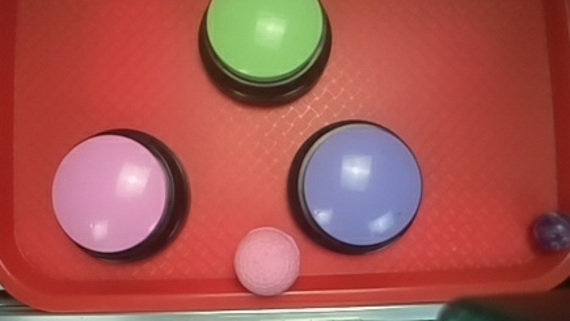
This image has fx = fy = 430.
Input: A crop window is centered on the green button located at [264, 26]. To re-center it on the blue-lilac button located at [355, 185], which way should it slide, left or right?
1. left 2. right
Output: 2
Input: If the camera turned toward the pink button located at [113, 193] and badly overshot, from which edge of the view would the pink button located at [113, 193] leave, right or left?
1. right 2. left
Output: 1
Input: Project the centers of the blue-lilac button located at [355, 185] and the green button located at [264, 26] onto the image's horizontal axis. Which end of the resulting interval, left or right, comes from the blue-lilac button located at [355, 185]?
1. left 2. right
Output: 2
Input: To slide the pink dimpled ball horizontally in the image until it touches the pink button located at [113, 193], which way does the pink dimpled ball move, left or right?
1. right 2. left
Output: 2
